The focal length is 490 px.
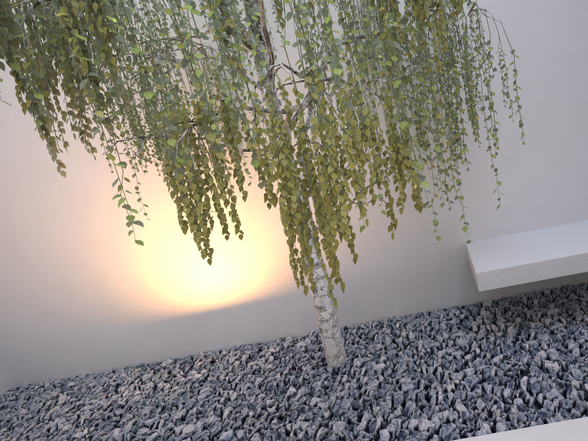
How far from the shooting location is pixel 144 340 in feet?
12.0

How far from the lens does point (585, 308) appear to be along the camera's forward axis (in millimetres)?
2463

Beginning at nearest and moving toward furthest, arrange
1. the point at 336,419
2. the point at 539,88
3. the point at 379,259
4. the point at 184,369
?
the point at 336,419 → the point at 539,88 → the point at 379,259 → the point at 184,369

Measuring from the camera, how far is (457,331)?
2.69m

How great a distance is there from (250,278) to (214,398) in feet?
2.75

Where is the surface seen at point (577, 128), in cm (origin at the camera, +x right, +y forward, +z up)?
(167, 271, 57)

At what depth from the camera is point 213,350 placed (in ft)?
11.7

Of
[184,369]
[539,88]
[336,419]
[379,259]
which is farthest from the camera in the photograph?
[184,369]

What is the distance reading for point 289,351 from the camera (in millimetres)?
3158

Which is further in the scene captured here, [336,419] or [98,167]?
[98,167]

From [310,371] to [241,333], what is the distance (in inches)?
34.1

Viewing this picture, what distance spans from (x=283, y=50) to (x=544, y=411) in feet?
8.03

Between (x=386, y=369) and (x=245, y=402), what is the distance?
73cm

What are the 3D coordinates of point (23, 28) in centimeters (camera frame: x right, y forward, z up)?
(-89, 203, 64)

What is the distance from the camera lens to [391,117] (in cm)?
173

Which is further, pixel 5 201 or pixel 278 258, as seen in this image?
pixel 5 201

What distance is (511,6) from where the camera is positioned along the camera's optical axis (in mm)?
2706

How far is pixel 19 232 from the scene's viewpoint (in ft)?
12.2

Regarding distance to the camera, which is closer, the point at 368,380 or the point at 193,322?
the point at 368,380

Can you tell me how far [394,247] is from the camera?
312cm

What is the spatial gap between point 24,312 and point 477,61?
131 inches

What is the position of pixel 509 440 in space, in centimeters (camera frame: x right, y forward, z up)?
(76, 159, -79)

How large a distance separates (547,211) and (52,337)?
11.1 feet
